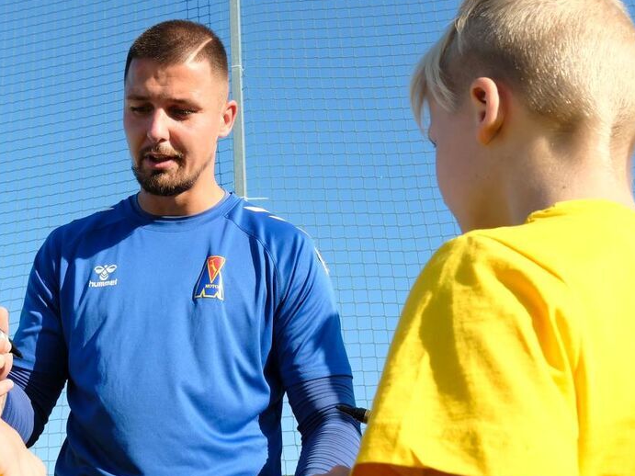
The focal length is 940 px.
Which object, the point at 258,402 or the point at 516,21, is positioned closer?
the point at 516,21

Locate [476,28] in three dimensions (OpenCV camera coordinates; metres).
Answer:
(0.19, -0.25, 1.14)

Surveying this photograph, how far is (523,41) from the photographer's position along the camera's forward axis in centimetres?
108

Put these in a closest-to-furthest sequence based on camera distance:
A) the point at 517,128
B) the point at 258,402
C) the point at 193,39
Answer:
the point at 517,128
the point at 258,402
the point at 193,39

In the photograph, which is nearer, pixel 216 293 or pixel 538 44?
pixel 538 44

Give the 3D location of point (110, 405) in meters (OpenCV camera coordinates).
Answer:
(-0.44, 0.35, 1.95)

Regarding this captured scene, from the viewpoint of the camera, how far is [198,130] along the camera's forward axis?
7.93 feet

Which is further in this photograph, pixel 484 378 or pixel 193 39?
pixel 193 39

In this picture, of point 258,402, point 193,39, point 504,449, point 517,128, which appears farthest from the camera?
point 193,39

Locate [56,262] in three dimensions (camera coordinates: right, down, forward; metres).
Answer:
(-0.65, 0.06, 2.27)

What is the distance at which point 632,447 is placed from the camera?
835 mm

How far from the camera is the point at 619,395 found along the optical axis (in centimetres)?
83

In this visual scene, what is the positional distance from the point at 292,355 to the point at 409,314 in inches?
47.1

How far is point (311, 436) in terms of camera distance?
6.50 ft

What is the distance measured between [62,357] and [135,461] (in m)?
0.41

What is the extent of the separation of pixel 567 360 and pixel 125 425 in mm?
1298

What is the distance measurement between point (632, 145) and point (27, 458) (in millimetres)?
831

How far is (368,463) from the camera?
84cm

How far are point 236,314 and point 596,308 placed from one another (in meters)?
1.30

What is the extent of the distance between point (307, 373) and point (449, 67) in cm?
103

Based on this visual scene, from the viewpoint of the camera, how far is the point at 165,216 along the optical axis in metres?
2.33

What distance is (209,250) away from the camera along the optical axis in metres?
2.20

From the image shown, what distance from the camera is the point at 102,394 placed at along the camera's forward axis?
77.5 inches
